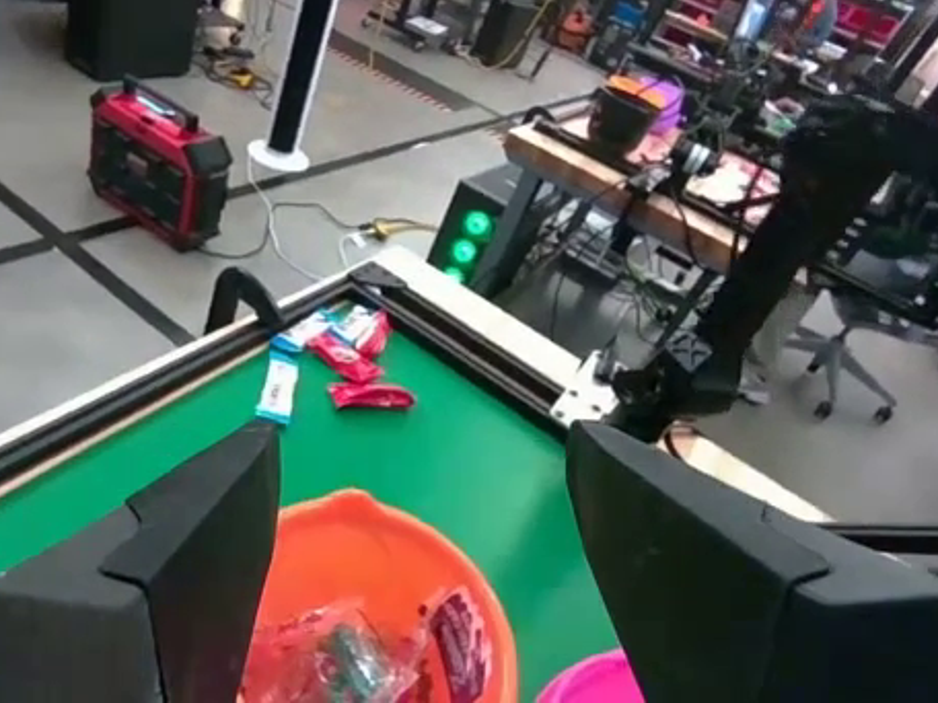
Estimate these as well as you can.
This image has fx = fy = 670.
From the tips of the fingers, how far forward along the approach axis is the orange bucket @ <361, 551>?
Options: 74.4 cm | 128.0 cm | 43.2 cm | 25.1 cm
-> 25.1 cm
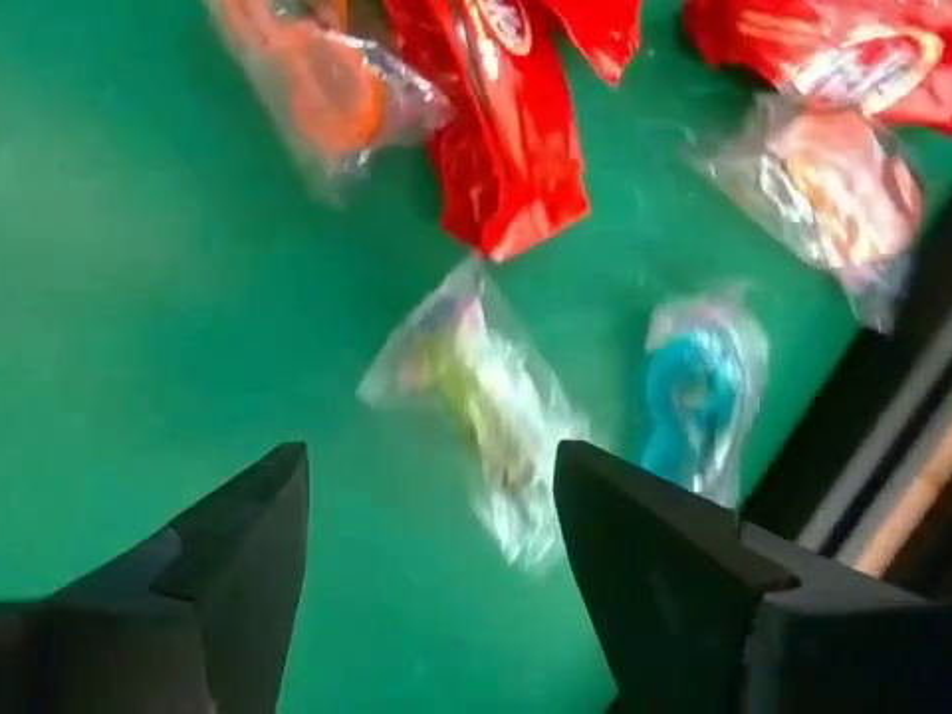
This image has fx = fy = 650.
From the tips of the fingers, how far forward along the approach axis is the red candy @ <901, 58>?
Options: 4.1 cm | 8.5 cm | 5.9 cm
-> 5.9 cm
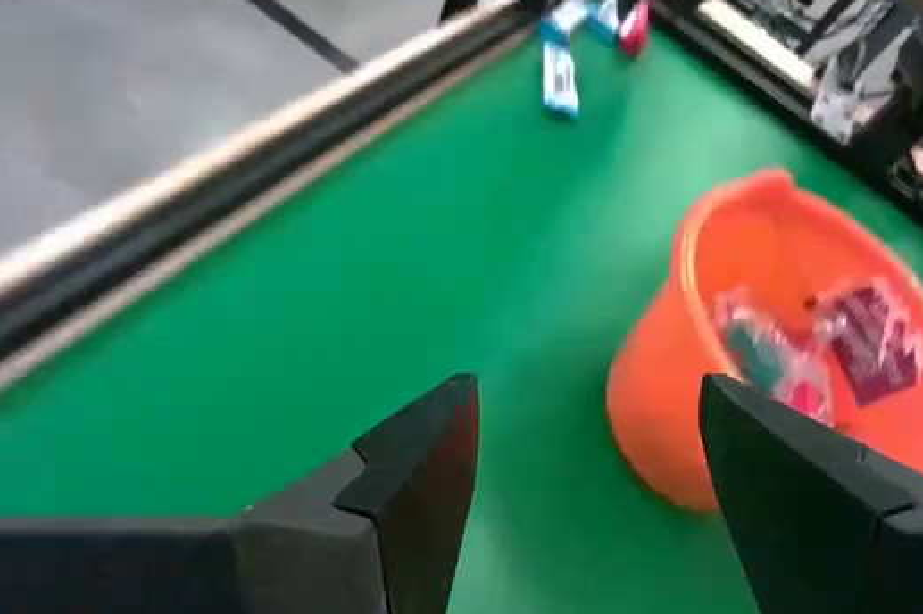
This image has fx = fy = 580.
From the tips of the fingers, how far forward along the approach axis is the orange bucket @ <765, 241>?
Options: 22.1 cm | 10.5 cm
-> 22.1 cm
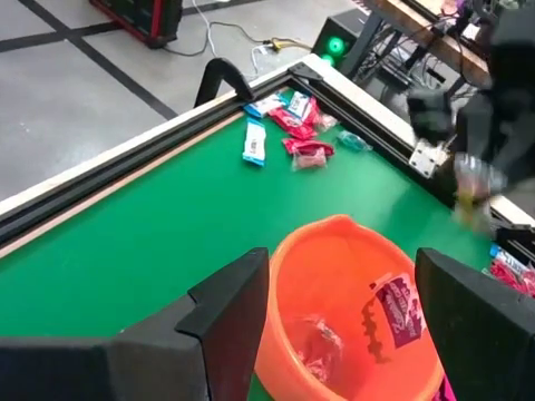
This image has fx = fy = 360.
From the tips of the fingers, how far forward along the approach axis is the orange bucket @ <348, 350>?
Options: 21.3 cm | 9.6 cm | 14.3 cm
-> 21.3 cm
